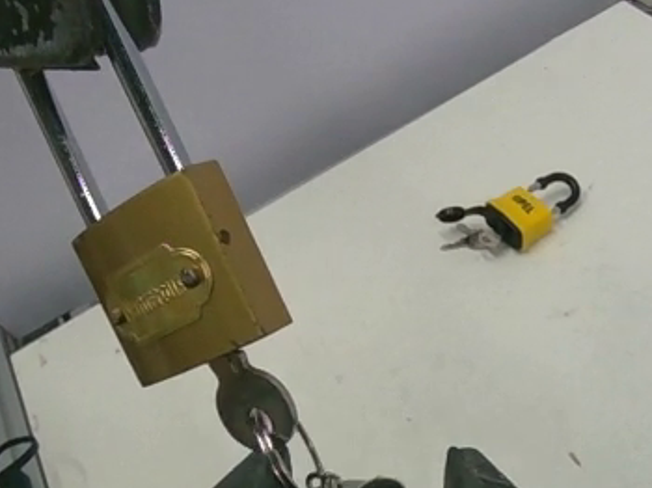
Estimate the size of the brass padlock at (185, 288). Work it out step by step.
True size ~ 2.6 cm
Edge pixels: (140, 193), (218, 356)
Size in the image = sqrt((218 - 140)**2 + (356 - 193)**2) = 181 px
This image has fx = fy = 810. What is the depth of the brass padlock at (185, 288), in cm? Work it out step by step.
Depth = focal length * true size / size in the image = 810 * 2.6 / 181 = 11.6 cm
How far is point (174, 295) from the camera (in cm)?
11.7
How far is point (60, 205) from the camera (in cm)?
73.0
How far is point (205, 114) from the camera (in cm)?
73.6
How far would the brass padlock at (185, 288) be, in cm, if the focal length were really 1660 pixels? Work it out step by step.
Depth = focal length * true size / size in the image = 1660 * 2.6 / 181 = 23.8 cm
